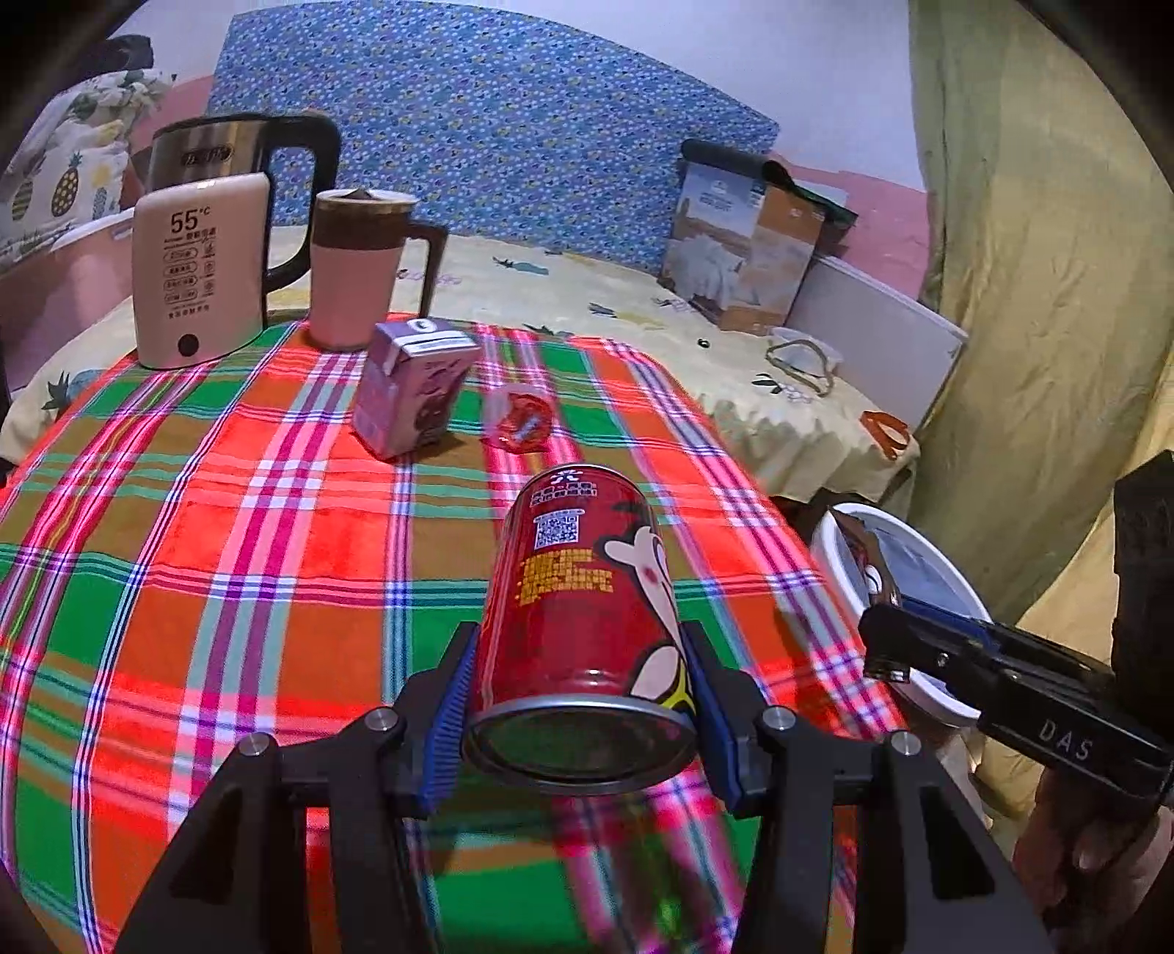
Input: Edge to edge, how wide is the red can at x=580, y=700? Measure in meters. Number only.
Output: 0.045
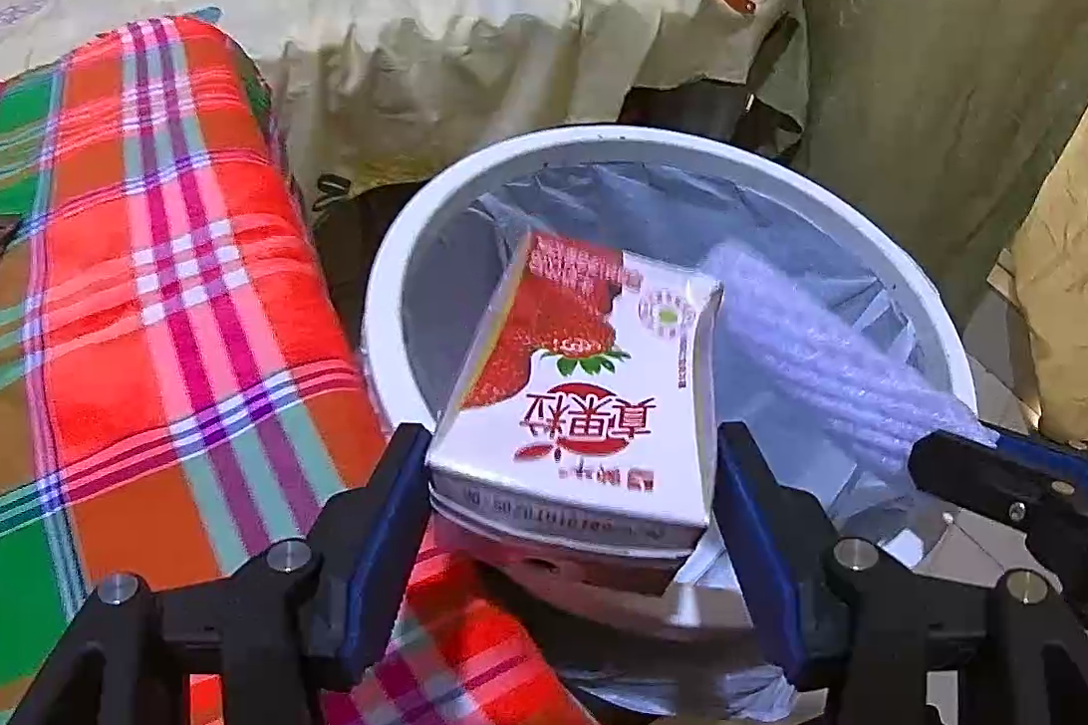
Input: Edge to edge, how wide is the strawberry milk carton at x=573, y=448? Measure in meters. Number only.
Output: 0.048
